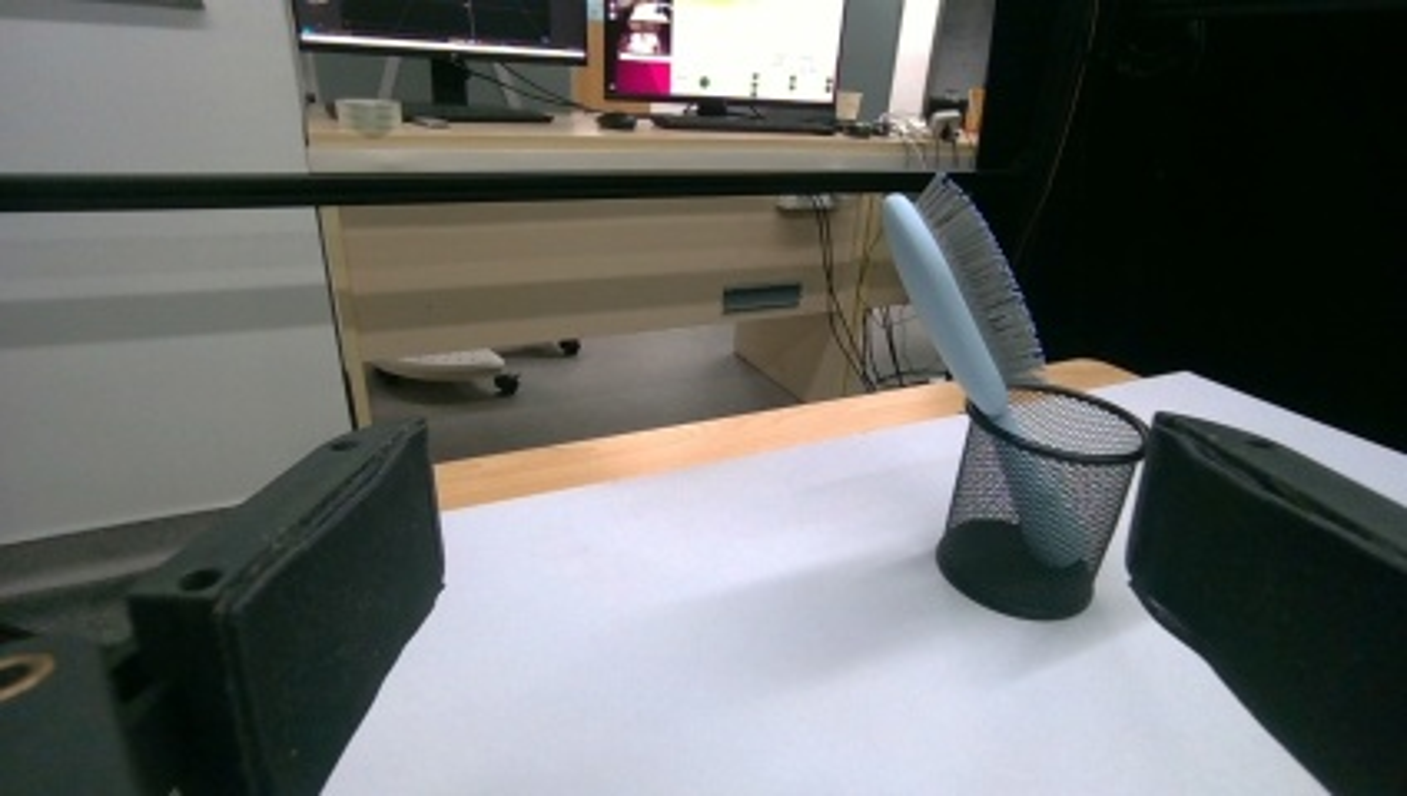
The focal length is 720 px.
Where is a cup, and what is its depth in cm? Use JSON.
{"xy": [1053, 456], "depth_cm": 32.8}
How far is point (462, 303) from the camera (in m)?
1.43
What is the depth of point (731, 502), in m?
0.46
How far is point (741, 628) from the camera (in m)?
0.35
